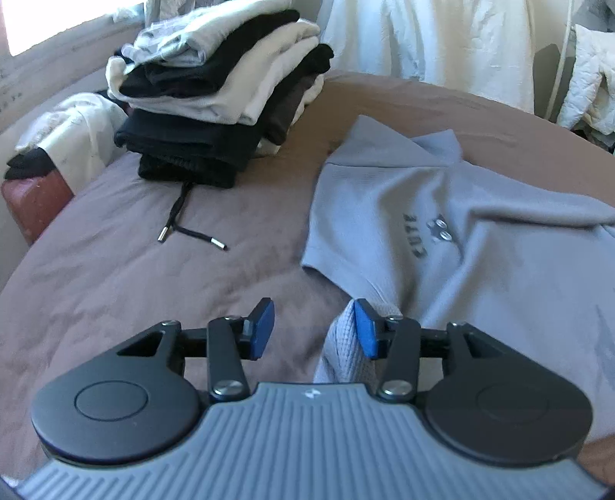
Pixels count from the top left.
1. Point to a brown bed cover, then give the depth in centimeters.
(135, 289), 28.5 cm
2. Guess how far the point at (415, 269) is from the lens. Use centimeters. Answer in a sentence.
The distance from the camera to the point at (415, 269) is 26.6 cm.
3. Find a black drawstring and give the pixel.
(175, 227)
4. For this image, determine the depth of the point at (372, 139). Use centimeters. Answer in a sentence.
The range from the camera to the point at (372, 139) is 41.8 cm.
